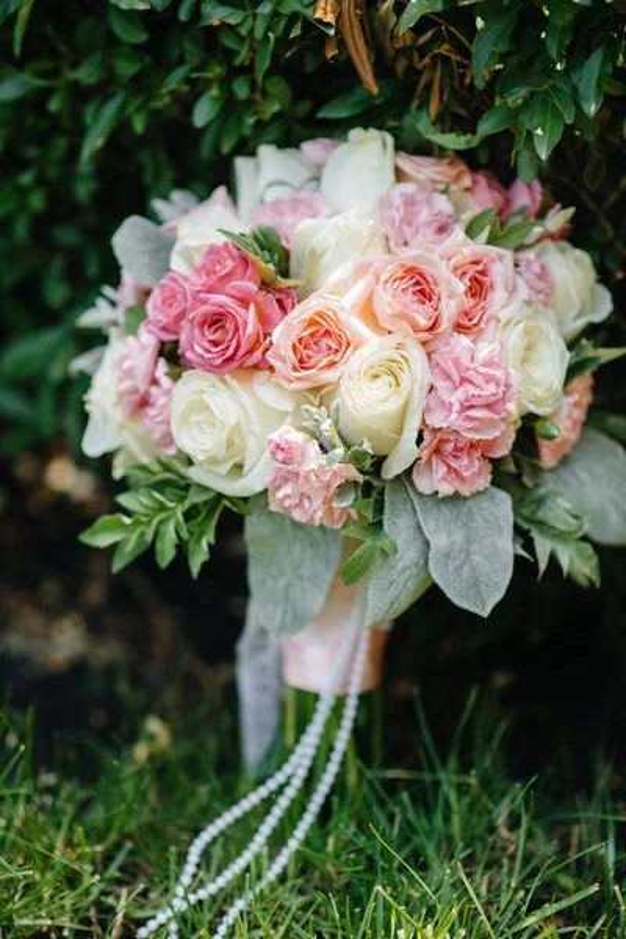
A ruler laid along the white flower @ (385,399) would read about 2.5 in.
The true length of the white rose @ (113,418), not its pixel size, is 2.8 in.
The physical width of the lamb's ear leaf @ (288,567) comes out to 1.8 in.
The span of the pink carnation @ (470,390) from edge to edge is 1.9 in.
